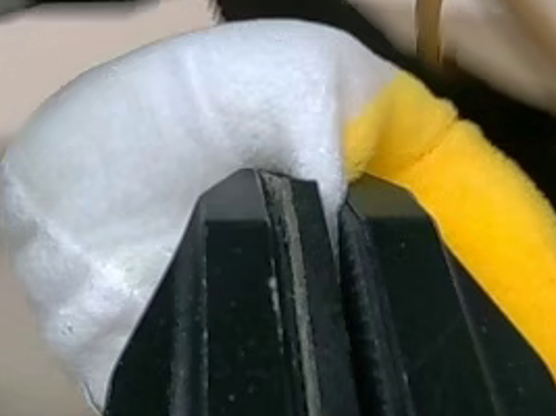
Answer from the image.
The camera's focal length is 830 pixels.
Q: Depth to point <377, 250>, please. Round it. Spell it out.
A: Seven centimetres
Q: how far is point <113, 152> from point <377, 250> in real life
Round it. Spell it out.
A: Four centimetres
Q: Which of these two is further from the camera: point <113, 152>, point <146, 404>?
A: Point <113, 152>
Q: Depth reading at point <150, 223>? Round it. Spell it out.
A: Ten centimetres
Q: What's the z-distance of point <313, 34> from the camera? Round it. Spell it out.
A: Ten centimetres
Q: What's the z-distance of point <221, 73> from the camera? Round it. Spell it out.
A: Ten centimetres
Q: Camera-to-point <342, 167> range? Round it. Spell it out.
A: Nine centimetres
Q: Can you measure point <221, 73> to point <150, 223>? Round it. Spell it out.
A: Two centimetres
